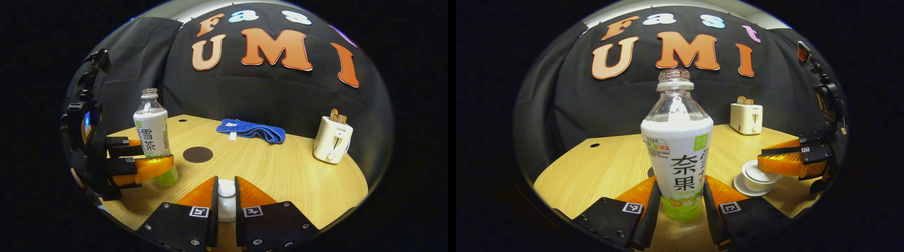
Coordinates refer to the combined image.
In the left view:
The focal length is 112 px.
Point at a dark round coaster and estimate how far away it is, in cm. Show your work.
Position in the image: (198, 154)
Edges: (182, 154), (213, 154)
Span in pixels = 213 - 182 = 31 px
Physical span ≈ 9.6 cm
Depth = focal length × physical span / span in pixels = 112 × 9.6 / 31 = 34.7 cm
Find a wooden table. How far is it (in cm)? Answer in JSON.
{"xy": [297, 175], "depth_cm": 23.0}
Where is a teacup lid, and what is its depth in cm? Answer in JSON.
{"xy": [226, 189], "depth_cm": 11.4}
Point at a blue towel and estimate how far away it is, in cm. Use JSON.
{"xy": [249, 130], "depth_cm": 48.8}
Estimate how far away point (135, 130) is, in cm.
52.3
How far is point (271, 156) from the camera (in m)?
0.34
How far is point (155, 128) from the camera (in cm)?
15.5
